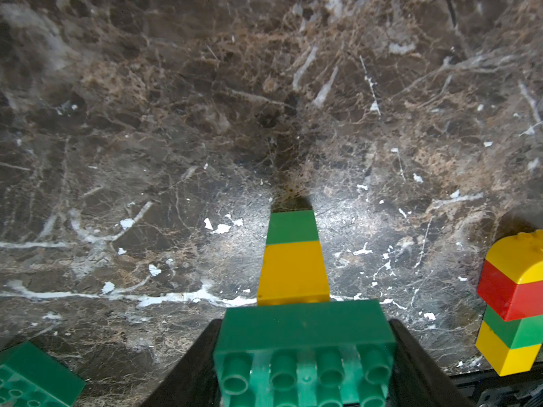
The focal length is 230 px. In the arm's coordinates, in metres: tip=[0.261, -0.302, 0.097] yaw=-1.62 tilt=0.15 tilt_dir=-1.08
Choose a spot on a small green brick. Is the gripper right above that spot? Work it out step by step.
Small green brick: pixel (293, 226)
Going straight down, the gripper lands at: (303, 332)
Gap right in the picture ≈ 0.001 m
Gap up in the picture ≈ 0.015 m
Picture right, in the arm's axes = (cos(yaw), sin(yaw)) = (cos(-1.62), sin(-1.62)) = (-0.049, -0.999)
Picture up, in the arm's axes = (-sin(yaw), cos(yaw)) = (0.999, -0.049)
Move = gap right * picture right + gap up * picture up = 0.001 * (-0.049, -0.999) + 0.015 * (0.999, -0.049) = (0.015, -0.002) m
Target = tip + move = (0.261, -0.302) + (0.015, -0.002) = (0.276, -0.304) m
Length of the move = sqrt(0.015^2 + (-0.002)^2) = 0.015 m
Lined up (within 0.02 m)? 0.015 < 0.02, so yes
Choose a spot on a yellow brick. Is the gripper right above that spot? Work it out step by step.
Yellow brick: pixel (293, 282)
Going straight down, the gripper lands at: (303, 332)
Gap right in the picture ≈ -0.003 m
Gap up in the picture ≈ 0.012 m
Picture right, in the arm's axes = (cos(yaw), sin(yaw)) = (cos(-1.62), sin(-1.62)) = (-0.049, -0.999)
Picture up, in the arm's axes = (-sin(yaw), cos(yaw)) = (0.999, -0.049)
Move = gap right * picture right + gap up * picture up = -0.003 * (-0.049, -0.999) + 0.012 * (0.999, -0.049) = (0.012, 0.002) m
Target = tip + move = (0.261, -0.302) + (0.012, 0.002) = (0.273, -0.300) m
Length of the move = sqrt(0.012^2 + 0.002^2) = 0.012 m
Lined up (within 0.02 m)? 0.012 < 0.02, so yes
